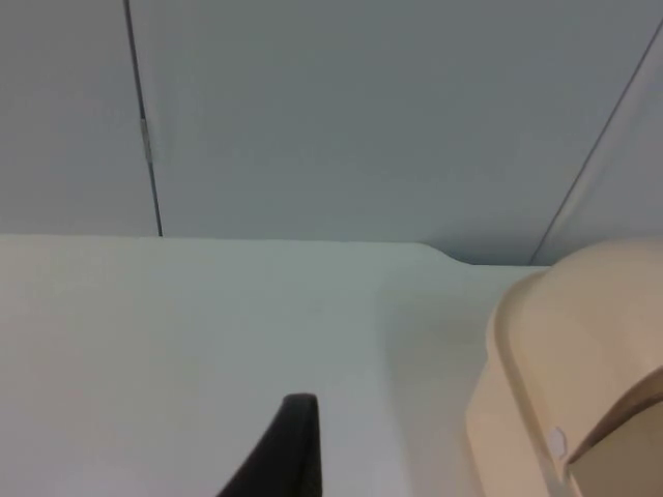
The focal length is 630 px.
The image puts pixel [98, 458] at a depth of 482 mm.
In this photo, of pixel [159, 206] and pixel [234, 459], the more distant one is pixel [159, 206].
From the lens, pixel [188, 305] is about 587 mm away.
